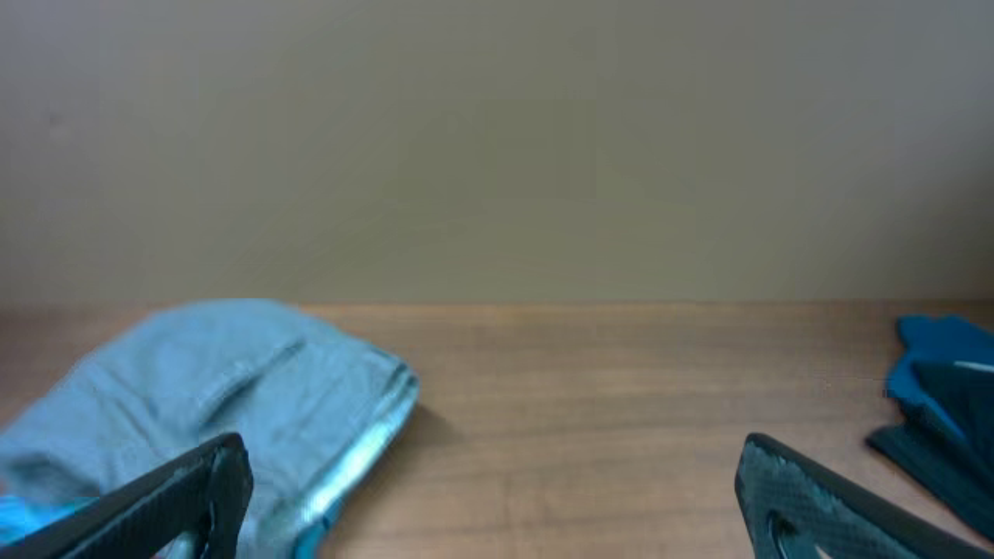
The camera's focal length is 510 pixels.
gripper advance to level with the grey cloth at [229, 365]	29.4cm
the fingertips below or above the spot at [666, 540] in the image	above
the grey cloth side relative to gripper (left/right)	left
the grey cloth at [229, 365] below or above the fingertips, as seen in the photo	above
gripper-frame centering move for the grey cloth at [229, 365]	23.7cm left, then 19.0cm down
